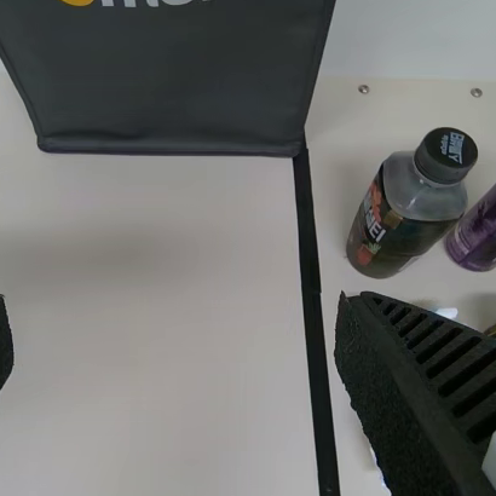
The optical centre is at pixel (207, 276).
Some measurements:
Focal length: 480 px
Input: What are the coordinates, in m, of the black strip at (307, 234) in a camera-centered frame with axes x right, y down, z forward?
Output: (0.106, -0.045, 0.506)
Input: With axes x right, y down, z forward, give the vector in m that goes from the camera to the bottle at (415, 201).
Output: (0.163, -0.059, 0.372)
